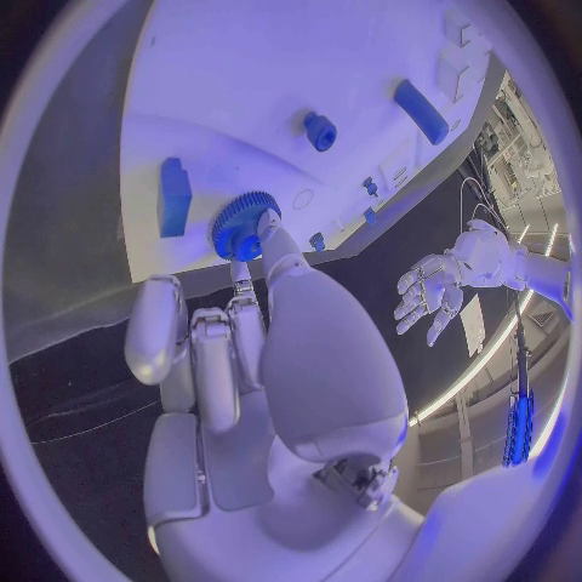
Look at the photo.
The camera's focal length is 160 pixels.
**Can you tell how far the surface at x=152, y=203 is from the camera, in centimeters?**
7 cm

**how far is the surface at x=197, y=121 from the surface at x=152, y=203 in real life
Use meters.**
0.05 m

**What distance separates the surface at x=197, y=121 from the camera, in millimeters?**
44 mm

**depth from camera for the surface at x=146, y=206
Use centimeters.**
6 cm

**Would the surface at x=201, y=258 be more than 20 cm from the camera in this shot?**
Nope

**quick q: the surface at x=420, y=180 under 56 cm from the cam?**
Yep

